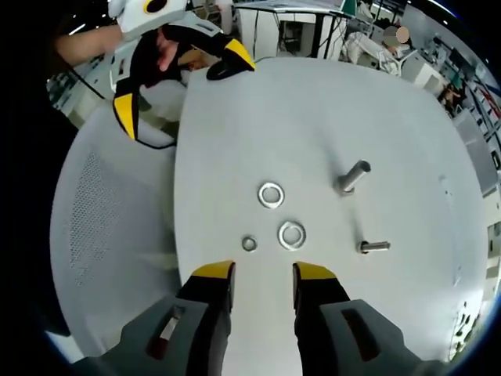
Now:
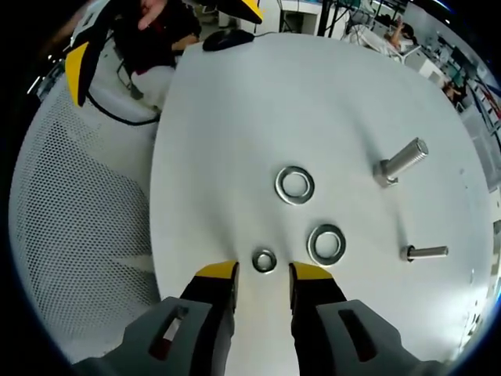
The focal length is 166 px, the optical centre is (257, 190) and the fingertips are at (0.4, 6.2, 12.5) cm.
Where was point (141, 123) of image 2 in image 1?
[162, 147]
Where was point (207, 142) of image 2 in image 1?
[212, 166]
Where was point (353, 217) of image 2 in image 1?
[315, 218]
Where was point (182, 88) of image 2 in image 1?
[192, 119]
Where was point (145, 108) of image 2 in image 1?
[163, 132]
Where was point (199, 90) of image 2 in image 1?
[206, 122]
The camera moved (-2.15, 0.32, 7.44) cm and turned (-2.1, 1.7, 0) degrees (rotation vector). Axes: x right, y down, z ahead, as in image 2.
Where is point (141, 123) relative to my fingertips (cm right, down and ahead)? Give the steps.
Same point in image 1: (162, 147)
Lens distortion: too large to triangulate
Estimated depth ≈ 15.8 cm
Right of the camera ≈ -14.5 cm
Down from the camera ≈ -8.4 cm
Offset = (right, down, depth) − fingertips = (-14.5, -8.4, 15.8) − (0.4, 6.2, 12.5) = (-14.9, -14.6, 3.3) cm
If I closed now, would that point be between the fingertips? no
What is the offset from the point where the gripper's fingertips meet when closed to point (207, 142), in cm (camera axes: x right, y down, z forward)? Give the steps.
Same point in image 1: (212, 166)
Lens distortion: too large to triangulate
Estimated depth ≈ 15.7 cm
Right of the camera ≈ -5.1 cm
Down from the camera ≈ -4.9 cm
Offset = (right, down, depth) − fingertips = (-5.1, -4.9, 15.7) − (0.4, 6.2, 12.5) = (-5.5, -11.1, 3.2) cm
If I closed now, would that point be between the fingertips? no
